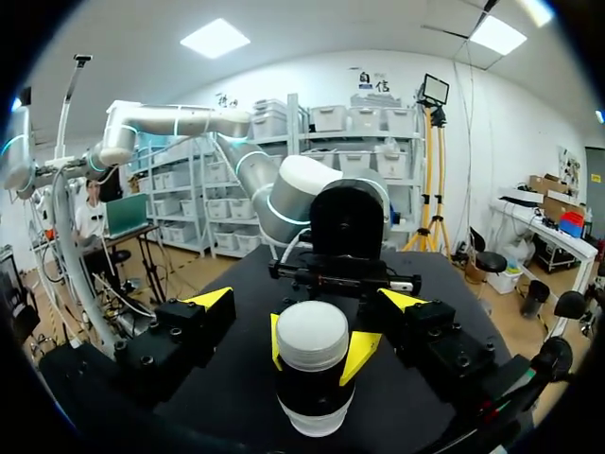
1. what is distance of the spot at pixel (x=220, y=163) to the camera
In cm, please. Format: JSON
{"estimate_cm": 204.9}
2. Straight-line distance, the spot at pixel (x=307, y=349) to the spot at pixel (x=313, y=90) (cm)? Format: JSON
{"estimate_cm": 254.1}
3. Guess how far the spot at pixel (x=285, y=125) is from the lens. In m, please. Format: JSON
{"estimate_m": 1.861}
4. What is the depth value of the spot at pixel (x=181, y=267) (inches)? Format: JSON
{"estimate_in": 79.6}
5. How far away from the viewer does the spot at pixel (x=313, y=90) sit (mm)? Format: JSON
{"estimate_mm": 2008}
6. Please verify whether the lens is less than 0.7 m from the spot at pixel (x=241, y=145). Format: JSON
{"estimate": true}
